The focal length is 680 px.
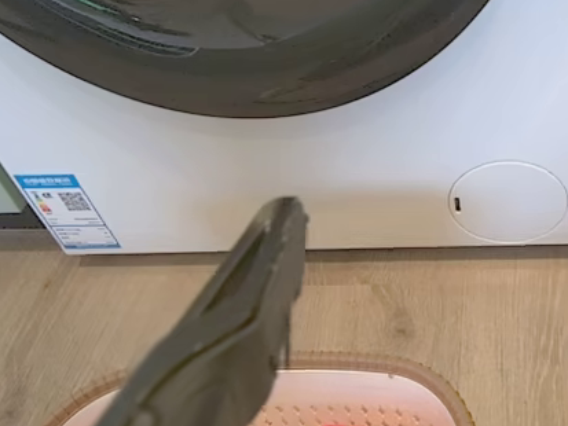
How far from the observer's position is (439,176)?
616 mm

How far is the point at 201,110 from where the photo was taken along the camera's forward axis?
57.4 cm

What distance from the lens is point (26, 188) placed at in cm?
76.2

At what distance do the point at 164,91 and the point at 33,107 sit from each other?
0.530 ft

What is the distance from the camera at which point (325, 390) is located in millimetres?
499

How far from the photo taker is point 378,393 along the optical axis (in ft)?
1.58

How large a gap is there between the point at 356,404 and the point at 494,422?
15.9 centimetres

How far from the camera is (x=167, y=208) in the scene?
735 mm

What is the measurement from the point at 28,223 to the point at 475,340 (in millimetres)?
506

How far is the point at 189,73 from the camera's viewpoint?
1.806 feet

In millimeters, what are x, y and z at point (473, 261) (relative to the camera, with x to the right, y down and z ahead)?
(194, 53, 697)

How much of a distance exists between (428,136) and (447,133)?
0.02 m

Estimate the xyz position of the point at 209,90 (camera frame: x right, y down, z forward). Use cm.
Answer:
(-5.9, -9.8, 55.5)

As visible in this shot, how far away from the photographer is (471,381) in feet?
2.01

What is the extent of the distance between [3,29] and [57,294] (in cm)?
35.4

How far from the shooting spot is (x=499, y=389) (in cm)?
60.0

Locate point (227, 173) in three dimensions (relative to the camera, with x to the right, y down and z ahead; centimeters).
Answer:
(-5.2, -3.8, 67.5)
